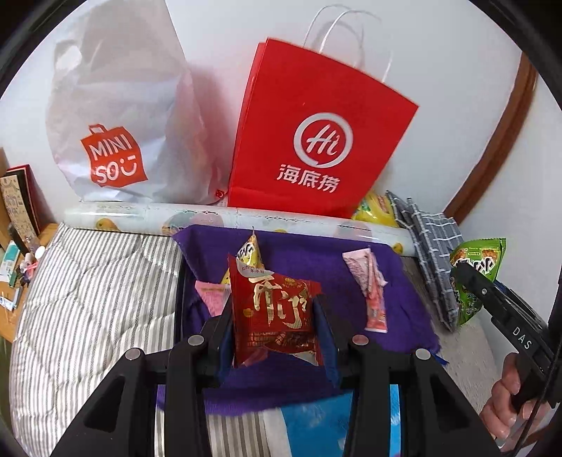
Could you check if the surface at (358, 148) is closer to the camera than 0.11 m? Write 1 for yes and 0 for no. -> 0
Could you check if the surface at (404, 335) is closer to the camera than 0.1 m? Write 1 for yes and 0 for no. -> 0
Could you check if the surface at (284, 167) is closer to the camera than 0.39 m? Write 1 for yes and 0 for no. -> 1
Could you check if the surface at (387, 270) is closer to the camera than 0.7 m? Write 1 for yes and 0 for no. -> 1
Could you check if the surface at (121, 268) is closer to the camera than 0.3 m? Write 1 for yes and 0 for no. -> 1
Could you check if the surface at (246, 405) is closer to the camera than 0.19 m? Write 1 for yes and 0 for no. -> 1
